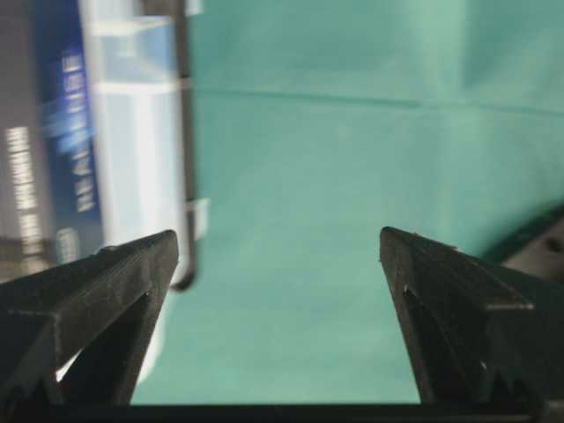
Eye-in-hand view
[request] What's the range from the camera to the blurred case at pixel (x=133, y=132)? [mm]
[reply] 208 mm.
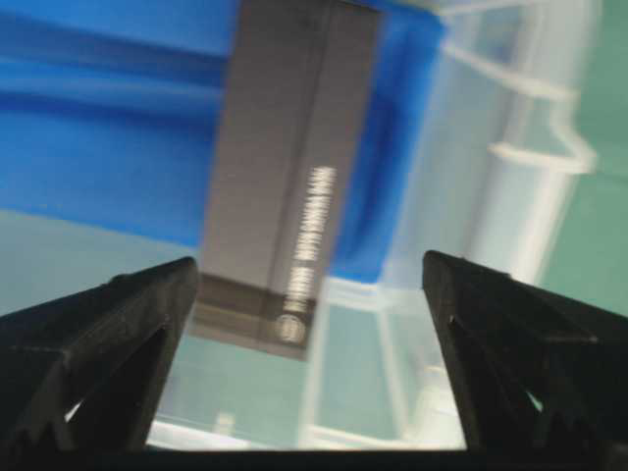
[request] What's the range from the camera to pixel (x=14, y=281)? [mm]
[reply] 380 mm.
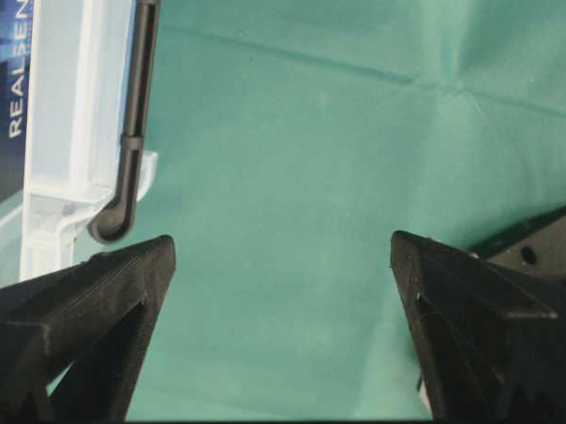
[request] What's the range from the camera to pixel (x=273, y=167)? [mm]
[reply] 370 mm.
